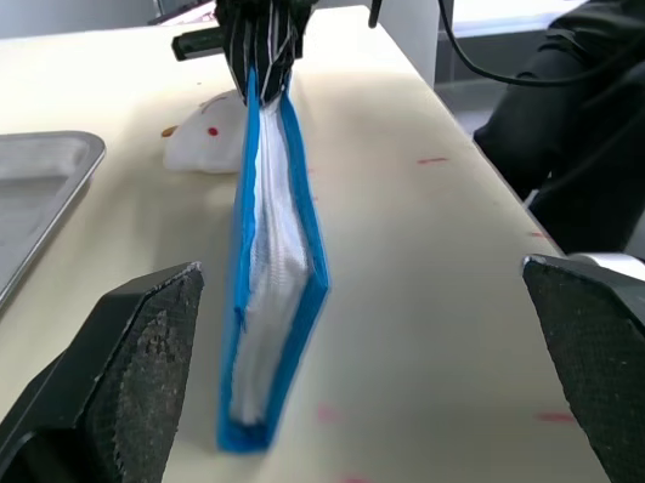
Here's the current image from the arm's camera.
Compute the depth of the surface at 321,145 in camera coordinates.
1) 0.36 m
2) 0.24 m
1) 0.36 m
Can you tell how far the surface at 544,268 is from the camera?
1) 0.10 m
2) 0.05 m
1) 0.10 m
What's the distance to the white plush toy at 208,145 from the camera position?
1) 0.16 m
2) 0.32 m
2) 0.32 m
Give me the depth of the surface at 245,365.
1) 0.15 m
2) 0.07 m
1) 0.15 m
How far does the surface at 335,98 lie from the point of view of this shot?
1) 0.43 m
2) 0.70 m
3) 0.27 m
1) 0.43 m
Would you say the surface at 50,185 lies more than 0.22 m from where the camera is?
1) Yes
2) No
1) Yes
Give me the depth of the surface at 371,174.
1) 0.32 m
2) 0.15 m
1) 0.32 m
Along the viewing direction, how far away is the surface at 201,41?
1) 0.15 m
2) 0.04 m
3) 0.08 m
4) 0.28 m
4) 0.28 m
